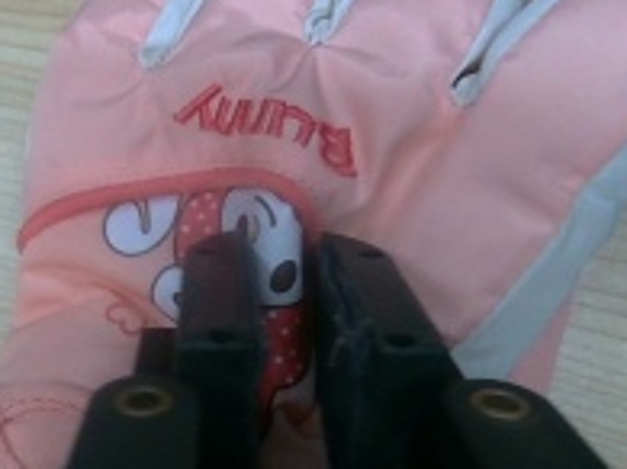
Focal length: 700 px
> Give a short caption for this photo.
Black gripper over a pink children's glove
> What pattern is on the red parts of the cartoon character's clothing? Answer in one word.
Dots
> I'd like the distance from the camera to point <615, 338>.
14.3 centimetres
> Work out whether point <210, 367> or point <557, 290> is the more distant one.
Point <557, 290>
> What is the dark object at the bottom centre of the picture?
It is a pair of black gripper fingers, most likely belonging to the robot or hand-held gripper.
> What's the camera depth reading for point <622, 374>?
14.0 centimetres
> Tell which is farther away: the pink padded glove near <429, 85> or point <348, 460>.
The pink padded glove near <429, 85>
